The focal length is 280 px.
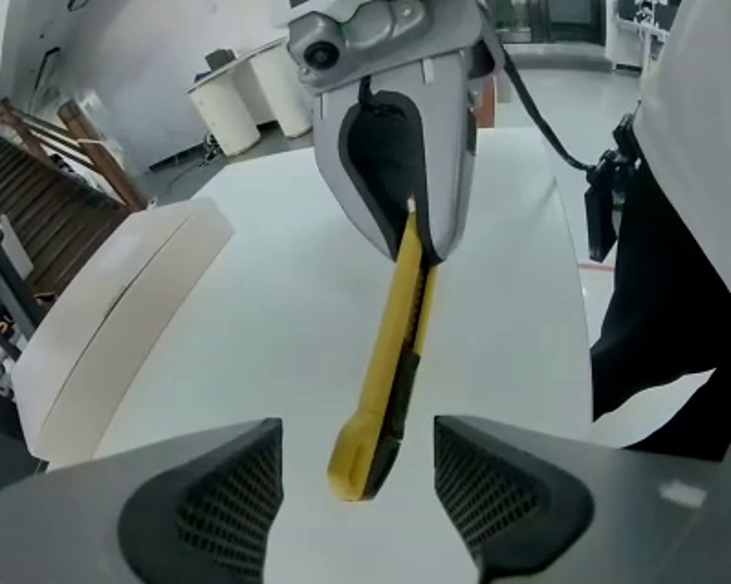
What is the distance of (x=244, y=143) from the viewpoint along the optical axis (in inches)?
89.08

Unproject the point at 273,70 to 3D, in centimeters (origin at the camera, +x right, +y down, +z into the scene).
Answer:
(-65.7, -162.4, 162.1)

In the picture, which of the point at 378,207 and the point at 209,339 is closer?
the point at 378,207

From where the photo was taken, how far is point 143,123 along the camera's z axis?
2.821m

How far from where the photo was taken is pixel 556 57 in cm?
234.5

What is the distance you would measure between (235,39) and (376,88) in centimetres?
298.1

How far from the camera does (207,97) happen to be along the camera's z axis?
1839mm

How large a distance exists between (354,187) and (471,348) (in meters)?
0.120

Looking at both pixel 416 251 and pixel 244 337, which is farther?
pixel 244 337

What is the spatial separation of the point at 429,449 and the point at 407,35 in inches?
7.94

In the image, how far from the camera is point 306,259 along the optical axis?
0.838 feet

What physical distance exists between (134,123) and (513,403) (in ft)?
16.408

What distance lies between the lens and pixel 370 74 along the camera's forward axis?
0.117m

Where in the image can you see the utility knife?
(396, 345)

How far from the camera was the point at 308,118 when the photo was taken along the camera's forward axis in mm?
1979

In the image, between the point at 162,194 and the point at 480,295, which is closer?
the point at 480,295

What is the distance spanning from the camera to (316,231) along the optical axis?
279mm

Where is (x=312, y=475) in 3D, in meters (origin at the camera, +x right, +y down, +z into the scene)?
(-0.029, 0.105, 0.140)
